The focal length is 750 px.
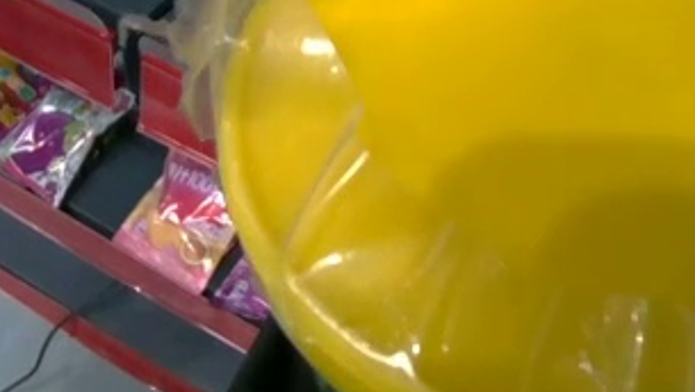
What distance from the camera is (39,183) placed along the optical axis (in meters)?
0.815

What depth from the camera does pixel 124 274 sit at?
80.7 centimetres

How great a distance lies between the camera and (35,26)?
15.15 inches

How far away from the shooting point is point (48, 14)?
37.4 centimetres

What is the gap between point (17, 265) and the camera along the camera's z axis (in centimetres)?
124.0

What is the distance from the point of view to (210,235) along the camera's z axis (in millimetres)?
762

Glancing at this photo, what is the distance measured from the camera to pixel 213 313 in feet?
2.459

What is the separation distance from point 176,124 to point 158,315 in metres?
0.856

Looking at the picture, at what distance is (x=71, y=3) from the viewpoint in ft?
1.197

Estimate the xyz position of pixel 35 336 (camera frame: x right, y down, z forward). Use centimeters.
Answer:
(-49.0, 22.7, 127.8)

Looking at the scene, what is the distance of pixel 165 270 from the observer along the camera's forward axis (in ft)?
2.507

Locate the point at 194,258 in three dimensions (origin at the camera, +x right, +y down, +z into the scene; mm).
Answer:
(-144, 63, 760)

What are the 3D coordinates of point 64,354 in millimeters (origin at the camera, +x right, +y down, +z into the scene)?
(-438, 253, 1258)
